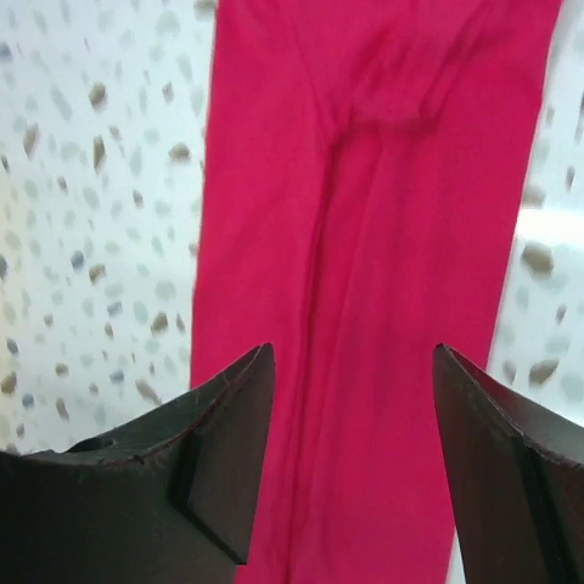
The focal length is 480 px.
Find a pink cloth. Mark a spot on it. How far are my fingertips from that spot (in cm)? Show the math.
Where the fingertips would meet: at (352, 357), depth ≈ 14.9 cm
Pink cloth: at (372, 122), depth ≈ 30.5 cm
Forward = object depth - fingertip depth = 30.5 - 14.9 = 15.6 cm
Right of the fingertips ≈ 1.2 cm
Down from the fingertips ≈ -13.1 cm
Total distance = √(forward² + right² + down²) = √(15.6² + 1.2² + (-13.1)²) = 20.4 cm
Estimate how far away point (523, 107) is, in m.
0.282
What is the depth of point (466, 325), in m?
0.303
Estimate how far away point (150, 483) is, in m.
0.060
